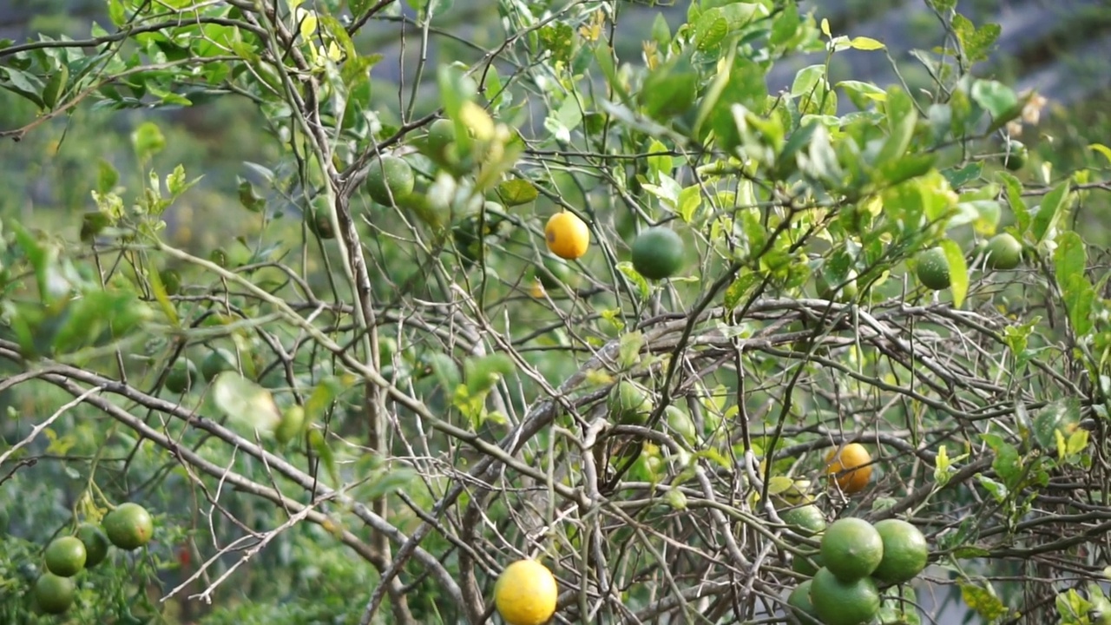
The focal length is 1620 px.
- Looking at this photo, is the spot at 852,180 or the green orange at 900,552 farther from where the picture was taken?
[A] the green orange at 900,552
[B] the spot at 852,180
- [A] the green orange at 900,552
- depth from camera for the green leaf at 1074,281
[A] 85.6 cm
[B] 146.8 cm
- [B] 146.8 cm
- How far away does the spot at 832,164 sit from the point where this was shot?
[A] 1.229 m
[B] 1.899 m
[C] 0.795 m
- [A] 1.229 m
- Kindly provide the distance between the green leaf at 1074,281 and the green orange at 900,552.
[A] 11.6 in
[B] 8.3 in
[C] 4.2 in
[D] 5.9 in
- [A] 11.6 in
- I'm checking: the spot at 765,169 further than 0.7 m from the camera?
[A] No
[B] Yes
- [B] Yes
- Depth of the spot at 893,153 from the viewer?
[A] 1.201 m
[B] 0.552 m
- [A] 1.201 m
